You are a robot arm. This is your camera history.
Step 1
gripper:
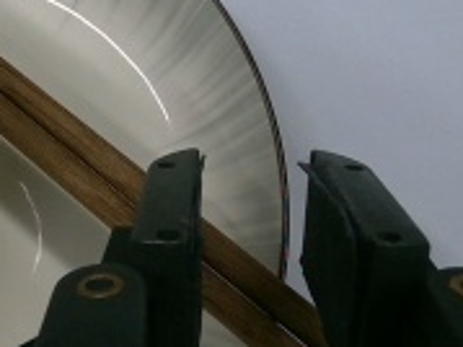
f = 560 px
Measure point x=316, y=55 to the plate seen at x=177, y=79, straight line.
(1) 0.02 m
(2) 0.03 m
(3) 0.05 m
(3)
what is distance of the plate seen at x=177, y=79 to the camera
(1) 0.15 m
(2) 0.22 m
(1)
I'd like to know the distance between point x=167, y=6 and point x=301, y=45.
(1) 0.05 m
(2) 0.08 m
(1)
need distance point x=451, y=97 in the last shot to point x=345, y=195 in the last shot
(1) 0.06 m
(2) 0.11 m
(2)
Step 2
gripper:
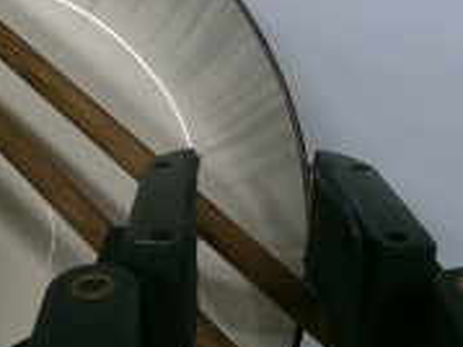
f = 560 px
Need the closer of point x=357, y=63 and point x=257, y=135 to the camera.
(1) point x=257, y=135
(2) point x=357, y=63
(1)
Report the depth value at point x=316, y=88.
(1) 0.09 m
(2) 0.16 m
(2)
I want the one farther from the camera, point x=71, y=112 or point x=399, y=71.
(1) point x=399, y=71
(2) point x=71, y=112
(1)
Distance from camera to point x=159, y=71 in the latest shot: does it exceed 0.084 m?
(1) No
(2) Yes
(2)
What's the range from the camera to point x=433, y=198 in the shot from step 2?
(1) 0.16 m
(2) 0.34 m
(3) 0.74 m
(1)
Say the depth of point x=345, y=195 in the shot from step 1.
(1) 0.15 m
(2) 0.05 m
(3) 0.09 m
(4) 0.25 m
(3)
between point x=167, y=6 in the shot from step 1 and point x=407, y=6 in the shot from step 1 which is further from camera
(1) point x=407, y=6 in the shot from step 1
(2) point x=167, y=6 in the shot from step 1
(1)
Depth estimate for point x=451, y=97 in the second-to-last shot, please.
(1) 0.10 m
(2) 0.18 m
(2)
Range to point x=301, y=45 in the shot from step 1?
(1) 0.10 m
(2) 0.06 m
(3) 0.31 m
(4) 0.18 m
(4)
